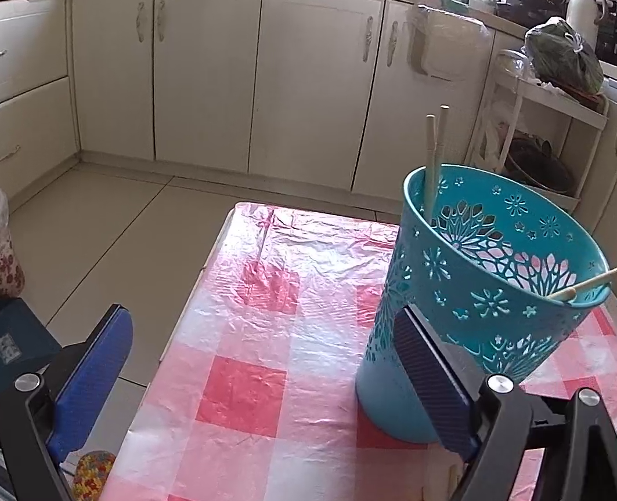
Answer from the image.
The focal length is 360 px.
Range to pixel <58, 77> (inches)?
Approximately 37.8 inches
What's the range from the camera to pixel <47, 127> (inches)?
Approximately 39.2 inches
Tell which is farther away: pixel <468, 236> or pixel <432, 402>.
Pixel <468, 236>
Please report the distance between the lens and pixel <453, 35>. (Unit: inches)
Approximately 30.6 inches
